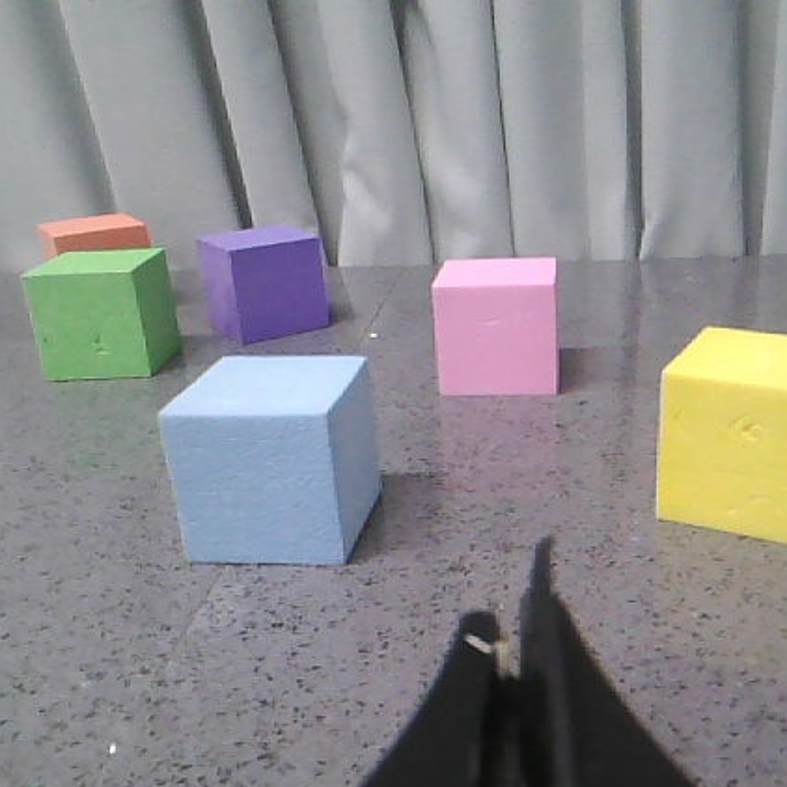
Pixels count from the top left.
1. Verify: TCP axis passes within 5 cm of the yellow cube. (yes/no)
No.
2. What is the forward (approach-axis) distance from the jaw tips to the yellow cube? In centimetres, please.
20.0 cm.
